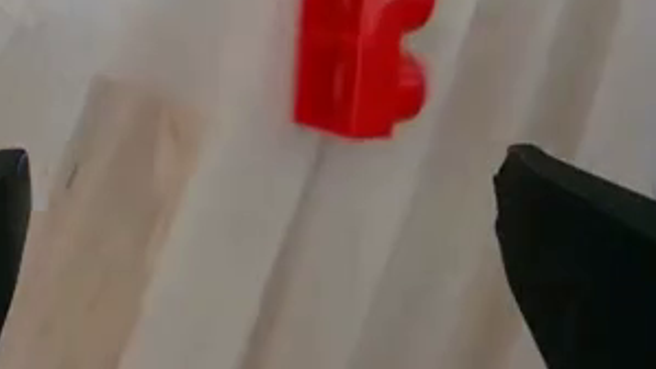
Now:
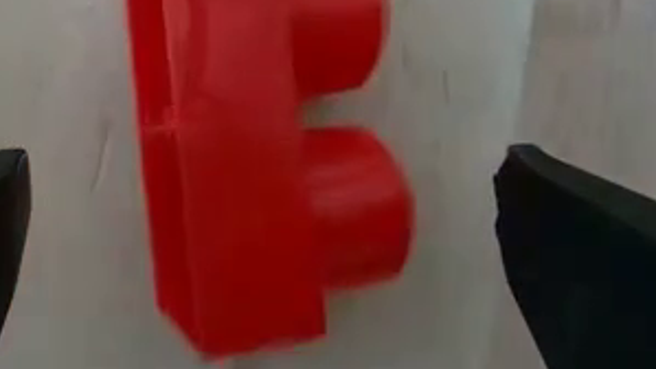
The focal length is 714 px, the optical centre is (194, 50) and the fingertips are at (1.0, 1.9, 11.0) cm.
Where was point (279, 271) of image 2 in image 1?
[382, 107]
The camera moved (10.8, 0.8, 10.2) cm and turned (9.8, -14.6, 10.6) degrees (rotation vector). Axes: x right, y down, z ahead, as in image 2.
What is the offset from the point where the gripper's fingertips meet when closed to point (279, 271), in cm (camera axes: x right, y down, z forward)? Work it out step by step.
In image 1: (382, 107)
Lens distortion: small
Without the rotation = (382, 107) rotated by (-9.8, 14.6, -10.6) degrees = (624, 187)
Disparity in x = 624 − 279 = 345 px
Pixels from centre = 624 − 194 = 430 px
Depth = (focal length × move right − pixels from centre × move ahead) ÷ disparity = (714 × 10.8 − 430 × 10.2) ÷ 345 = (7711.2 − 4386) ÷ 345 = 3325.2 ÷ 345 = 9.6 cm
Right of the camera = (x − centre x) × depth ÷ focal length = (279 − 194) × 9.6 ÷ 714 = 1.1 cm
Down from the camera = (y − centre y) × depth ÷ focal length = (271 − 50) × 9.6 ÷ 714 = 3.0 cm
From the fingertips = (right, down, depth) − fingertips = (1.1, 3.0, 9.6) − (1.0, 1.9, 11.0) = (0.1, 1.1, -1.4) cm
Would the fingertips close on that exact spot? yes
